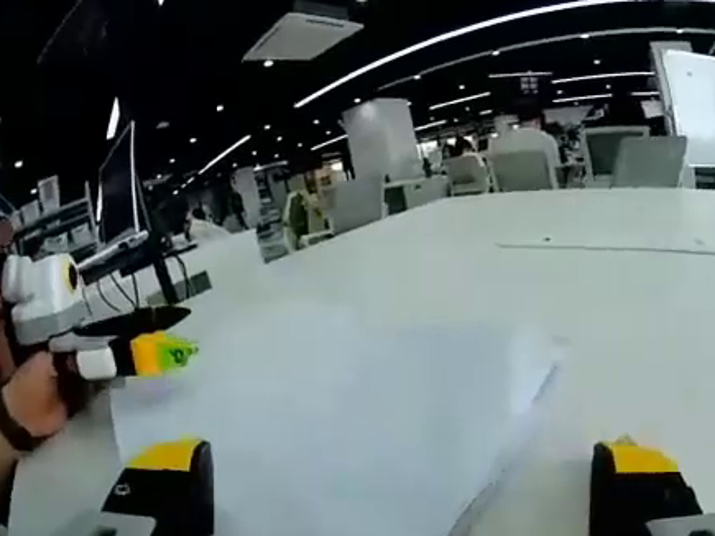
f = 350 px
Looking at point (692, 224) and the papers seen at (352, 436), what sits nearer the lens is the papers seen at (352, 436).
Looking at point (260, 125) and point (283, 347), what sits nearer the lens is point (283, 347).
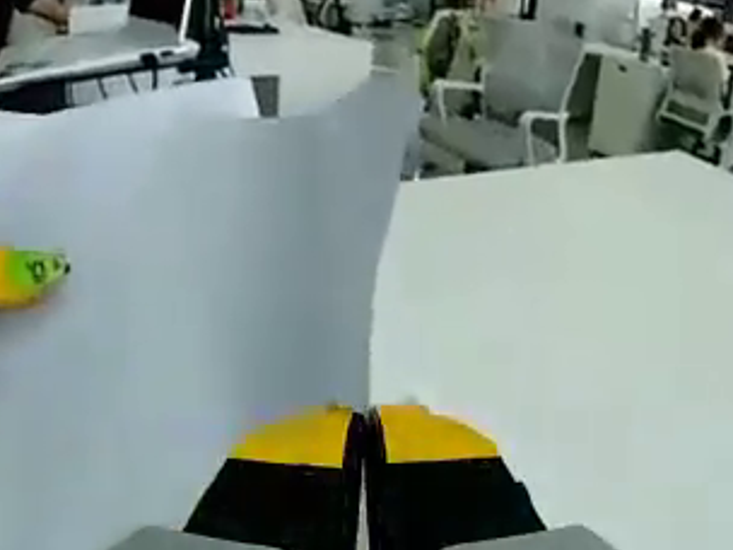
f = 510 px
Looking at point (430, 334) and point (565, 474), what sits nearer the lens is point (565, 474).
Looking at the white table seen at (676, 319) and point (42, 343), what sits nearer the lens is point (42, 343).
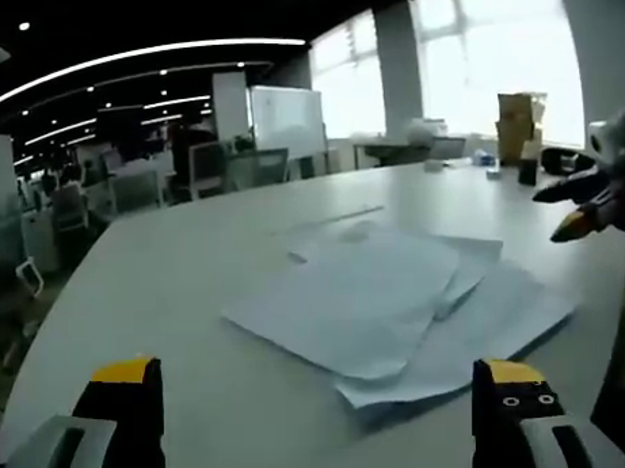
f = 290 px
Looking at the scattered papers seen at (393, 304) and the table seen at (191, 270), what sits nearer the lens is the scattered papers.
Looking at point (143, 368) and point (140, 309), what sits nearer the lens is point (143, 368).
